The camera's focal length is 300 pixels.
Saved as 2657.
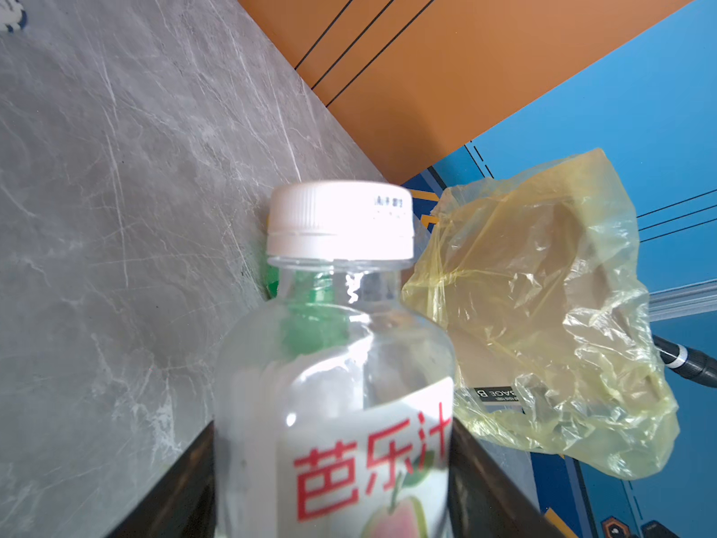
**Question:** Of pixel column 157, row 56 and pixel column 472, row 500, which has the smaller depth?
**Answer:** pixel column 472, row 500

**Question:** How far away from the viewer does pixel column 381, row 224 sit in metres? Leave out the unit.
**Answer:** 0.076

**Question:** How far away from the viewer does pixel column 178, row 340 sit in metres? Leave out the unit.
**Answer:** 0.222

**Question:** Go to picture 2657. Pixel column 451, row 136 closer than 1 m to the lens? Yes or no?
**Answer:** Yes

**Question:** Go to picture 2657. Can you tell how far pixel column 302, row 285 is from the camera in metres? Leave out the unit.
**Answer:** 0.076

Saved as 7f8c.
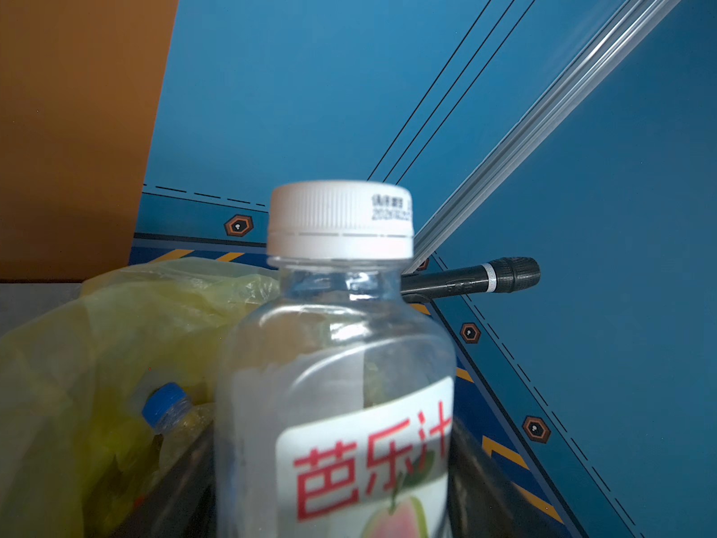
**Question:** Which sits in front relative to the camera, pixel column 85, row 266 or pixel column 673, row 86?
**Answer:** pixel column 85, row 266

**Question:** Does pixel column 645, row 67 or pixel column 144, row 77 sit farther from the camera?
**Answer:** pixel column 645, row 67

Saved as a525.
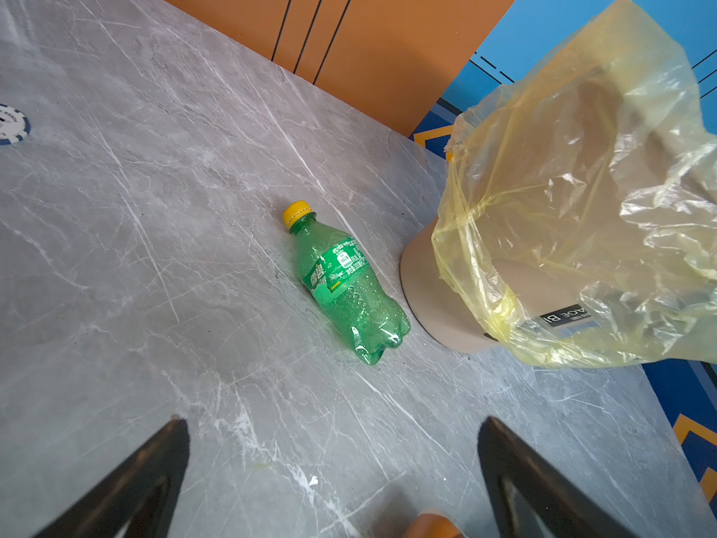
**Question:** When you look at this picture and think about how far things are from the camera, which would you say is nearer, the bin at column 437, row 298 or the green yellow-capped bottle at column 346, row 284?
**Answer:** green yellow-capped bottle

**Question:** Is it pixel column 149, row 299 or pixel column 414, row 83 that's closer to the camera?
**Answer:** pixel column 149, row 299

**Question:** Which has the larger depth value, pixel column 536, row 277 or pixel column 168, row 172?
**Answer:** pixel column 168, row 172

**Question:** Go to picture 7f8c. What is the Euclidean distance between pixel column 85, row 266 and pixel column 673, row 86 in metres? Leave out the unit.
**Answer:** 0.888

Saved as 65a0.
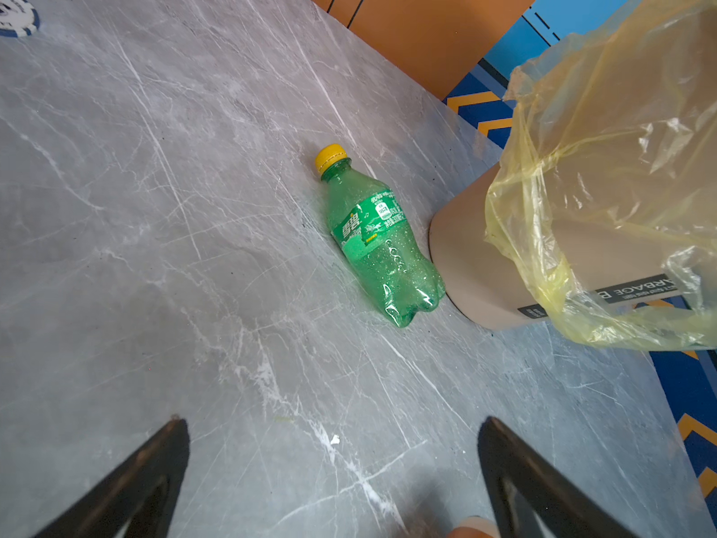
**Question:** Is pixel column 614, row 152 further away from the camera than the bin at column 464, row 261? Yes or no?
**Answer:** No

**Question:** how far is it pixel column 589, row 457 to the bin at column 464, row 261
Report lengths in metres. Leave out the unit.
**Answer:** 0.293

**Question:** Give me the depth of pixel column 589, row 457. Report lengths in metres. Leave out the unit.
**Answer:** 0.399

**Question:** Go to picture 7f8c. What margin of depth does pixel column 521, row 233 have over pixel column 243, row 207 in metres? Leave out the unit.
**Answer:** 0.199

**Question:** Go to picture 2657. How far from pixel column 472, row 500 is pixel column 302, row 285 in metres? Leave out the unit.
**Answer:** 0.065

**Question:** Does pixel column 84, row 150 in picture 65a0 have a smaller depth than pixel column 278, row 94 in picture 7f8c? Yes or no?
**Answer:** Yes

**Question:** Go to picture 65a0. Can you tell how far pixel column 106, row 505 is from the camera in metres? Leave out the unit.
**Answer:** 0.059

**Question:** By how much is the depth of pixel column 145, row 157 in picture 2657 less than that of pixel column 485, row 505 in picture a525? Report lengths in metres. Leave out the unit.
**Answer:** 0.067

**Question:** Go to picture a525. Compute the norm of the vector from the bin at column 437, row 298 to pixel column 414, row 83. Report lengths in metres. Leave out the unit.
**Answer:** 0.363

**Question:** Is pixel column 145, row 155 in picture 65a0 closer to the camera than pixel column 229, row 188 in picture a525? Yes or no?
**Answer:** Yes

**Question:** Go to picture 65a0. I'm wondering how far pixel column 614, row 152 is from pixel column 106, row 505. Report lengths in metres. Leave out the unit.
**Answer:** 0.260

